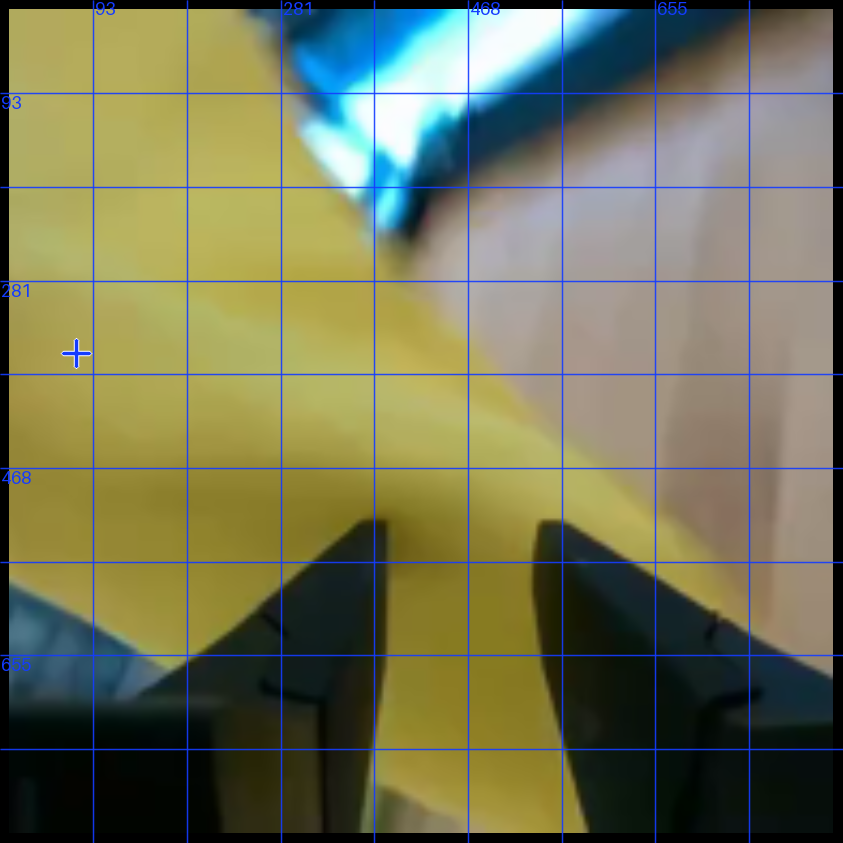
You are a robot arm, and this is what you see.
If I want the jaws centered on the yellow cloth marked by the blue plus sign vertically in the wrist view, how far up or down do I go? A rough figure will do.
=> up by 25 mm
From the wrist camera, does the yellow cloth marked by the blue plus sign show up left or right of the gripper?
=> left
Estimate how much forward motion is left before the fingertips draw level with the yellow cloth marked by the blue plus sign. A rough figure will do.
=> 25 mm
